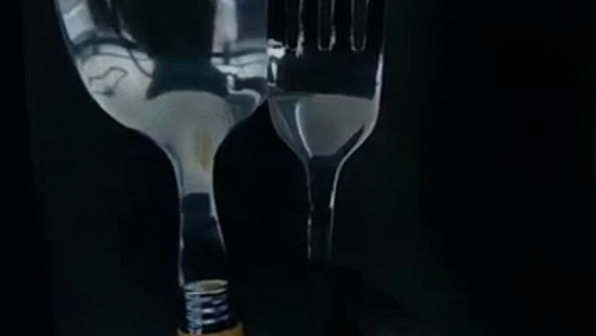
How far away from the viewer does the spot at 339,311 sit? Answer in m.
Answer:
0.08 meters, roughly.
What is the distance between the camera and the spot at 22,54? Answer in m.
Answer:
It's 0.10 meters away.
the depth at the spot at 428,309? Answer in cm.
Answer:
Roughly 12 centimeters.
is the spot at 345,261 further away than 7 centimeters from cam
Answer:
yes
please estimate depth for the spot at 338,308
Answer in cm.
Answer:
Roughly 8 centimeters.
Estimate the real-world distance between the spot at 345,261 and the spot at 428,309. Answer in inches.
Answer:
Roughly 1 inch in a straight line.
